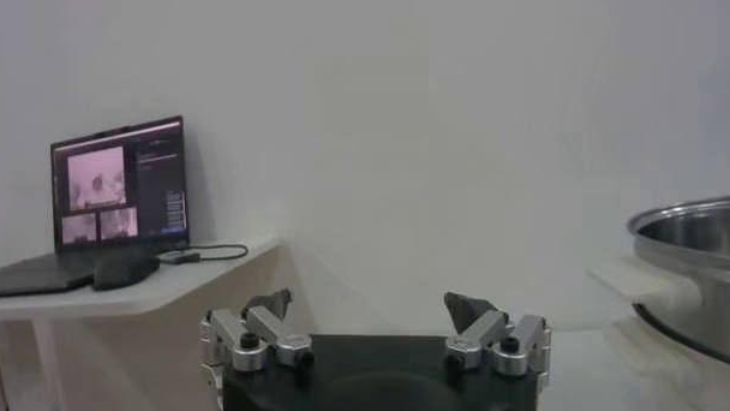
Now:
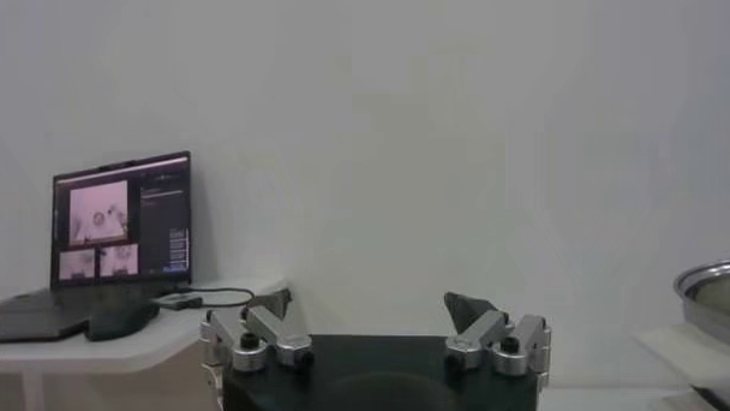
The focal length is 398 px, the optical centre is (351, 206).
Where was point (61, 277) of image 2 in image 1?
[65, 240]
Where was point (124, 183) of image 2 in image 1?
[120, 148]
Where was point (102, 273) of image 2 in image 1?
[103, 236]
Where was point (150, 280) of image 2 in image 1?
[150, 241]
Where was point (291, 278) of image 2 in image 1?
[286, 237]
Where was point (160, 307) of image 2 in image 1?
[160, 262]
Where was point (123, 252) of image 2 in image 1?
[122, 216]
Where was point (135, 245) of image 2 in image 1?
[133, 208]
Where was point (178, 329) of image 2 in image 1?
[179, 279]
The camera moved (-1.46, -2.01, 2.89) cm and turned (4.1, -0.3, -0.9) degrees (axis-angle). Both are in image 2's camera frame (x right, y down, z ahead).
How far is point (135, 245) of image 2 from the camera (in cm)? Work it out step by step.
In image 1: (133, 208)
Lens distortion: small
Corrected for the turn = (133, 208) rotated by (-4.1, 0.3, 0.9) degrees = (135, 233)
Parallax in y = 233 - 245 = -12 px
Pixels from centre = 233 - 206 = 27 px
Depth = (focal length × move down - pixels from centre × move ahead) / parallax = (398 × (-2.01) - 27 × 2.89) / (-12) = (-799.98 - 78.03) / (-12) = -878.01 / (-12) = 73.2 cm
